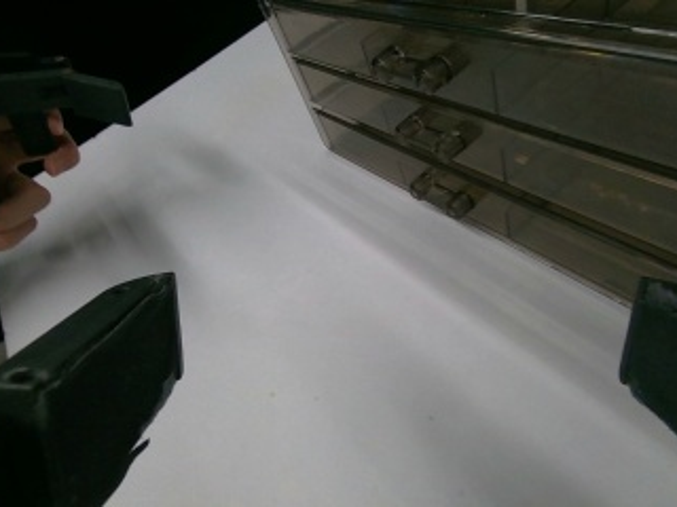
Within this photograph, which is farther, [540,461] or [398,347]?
[398,347]

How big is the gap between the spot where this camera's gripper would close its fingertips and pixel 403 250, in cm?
12.7

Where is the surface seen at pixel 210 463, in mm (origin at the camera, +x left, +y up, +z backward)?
(56, -92, -201)

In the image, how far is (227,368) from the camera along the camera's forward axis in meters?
0.231

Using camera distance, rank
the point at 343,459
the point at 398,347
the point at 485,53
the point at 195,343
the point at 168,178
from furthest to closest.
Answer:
the point at 168,178 → the point at 195,343 → the point at 398,347 → the point at 343,459 → the point at 485,53

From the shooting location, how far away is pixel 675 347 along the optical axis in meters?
0.074

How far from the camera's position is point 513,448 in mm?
160

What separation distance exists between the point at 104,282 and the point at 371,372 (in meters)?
0.212

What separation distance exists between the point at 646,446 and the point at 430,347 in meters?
0.083

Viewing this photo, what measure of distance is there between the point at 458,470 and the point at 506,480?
0.055ft

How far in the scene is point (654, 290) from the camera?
0.077 metres

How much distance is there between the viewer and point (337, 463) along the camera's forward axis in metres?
0.181

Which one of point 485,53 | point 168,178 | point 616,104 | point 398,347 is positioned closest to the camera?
point 616,104

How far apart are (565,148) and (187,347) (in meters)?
0.205

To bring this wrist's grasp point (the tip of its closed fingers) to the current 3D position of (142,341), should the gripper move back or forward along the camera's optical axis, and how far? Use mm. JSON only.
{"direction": "back", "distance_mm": 44}

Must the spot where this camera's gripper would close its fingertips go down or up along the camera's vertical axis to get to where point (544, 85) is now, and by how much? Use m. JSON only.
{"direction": "up", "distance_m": 0.059}

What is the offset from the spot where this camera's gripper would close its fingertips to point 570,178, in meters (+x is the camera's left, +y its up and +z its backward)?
(-0.068, 0.033, -0.045)

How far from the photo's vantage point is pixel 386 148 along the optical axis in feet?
0.822

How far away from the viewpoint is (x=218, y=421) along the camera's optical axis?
0.214m

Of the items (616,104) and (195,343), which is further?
(195,343)

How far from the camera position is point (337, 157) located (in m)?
0.311

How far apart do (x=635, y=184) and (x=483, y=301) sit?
0.082 meters

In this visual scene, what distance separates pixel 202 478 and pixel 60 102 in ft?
0.744

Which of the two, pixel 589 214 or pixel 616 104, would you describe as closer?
pixel 616 104

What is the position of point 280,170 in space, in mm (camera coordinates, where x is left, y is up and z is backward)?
(41, 59, -326)

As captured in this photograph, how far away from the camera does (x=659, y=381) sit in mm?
78

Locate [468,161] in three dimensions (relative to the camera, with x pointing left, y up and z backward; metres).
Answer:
(-0.057, 0.040, -0.198)
